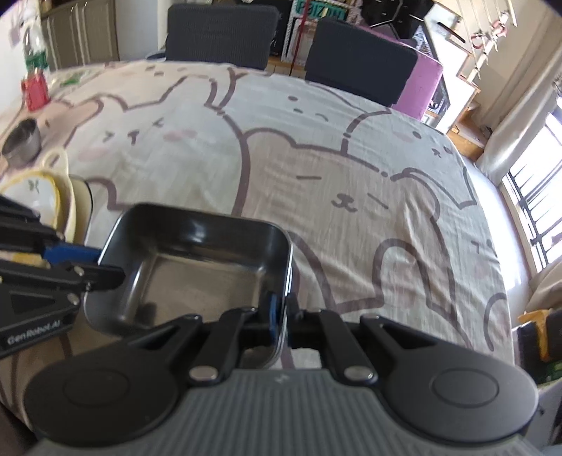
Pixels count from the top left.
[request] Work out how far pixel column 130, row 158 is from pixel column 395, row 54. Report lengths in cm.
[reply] Roughly 91.7 centimeters.
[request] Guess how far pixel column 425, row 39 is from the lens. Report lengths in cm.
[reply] 126.6 centimeters, roughly.
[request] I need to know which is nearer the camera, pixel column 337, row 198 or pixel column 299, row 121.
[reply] Should be pixel column 337, row 198.
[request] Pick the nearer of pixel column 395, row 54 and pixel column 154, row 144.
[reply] Pixel column 154, row 144 is nearer.
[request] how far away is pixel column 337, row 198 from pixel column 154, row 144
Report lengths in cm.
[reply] Looks like 27.5 centimeters.
